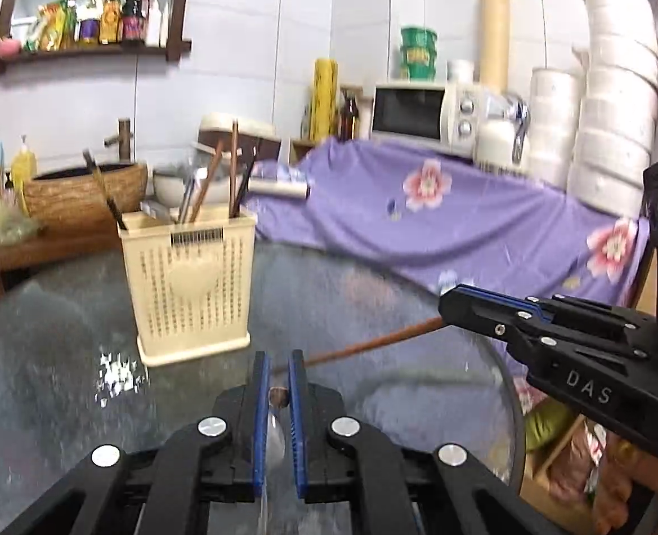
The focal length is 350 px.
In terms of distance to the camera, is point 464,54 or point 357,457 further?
point 464,54

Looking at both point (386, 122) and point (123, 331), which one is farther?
point (386, 122)

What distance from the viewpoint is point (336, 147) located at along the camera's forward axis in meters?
1.288

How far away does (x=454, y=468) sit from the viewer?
64mm

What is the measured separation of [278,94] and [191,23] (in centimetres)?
50.2

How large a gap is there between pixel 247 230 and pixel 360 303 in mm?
260

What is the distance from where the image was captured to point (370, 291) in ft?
1.945

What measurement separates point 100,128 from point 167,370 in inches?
41.89

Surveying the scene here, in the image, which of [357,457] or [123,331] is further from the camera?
[123,331]

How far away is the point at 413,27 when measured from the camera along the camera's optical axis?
105.9 centimetres

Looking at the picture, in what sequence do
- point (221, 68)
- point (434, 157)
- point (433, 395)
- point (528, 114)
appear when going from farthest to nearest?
point (221, 68) > point (434, 157) > point (528, 114) > point (433, 395)

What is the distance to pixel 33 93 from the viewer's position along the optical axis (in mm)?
729

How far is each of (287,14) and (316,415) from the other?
65.38 inches

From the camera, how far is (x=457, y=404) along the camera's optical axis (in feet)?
1.135

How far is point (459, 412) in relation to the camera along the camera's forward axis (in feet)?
1.098

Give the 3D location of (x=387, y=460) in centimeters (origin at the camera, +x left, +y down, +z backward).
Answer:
(-1.4, 4.3, -6.8)

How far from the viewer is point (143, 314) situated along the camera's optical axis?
0.315 meters

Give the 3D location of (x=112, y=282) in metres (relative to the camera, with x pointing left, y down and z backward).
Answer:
(0.364, 0.026, -0.503)

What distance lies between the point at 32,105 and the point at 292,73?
1094 mm

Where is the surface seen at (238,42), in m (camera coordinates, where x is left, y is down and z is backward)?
(0.337, -0.931, -1.168)

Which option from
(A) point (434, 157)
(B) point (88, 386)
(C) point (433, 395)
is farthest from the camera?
(A) point (434, 157)

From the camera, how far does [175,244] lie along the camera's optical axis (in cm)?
30.7

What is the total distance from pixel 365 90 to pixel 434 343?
120.7cm
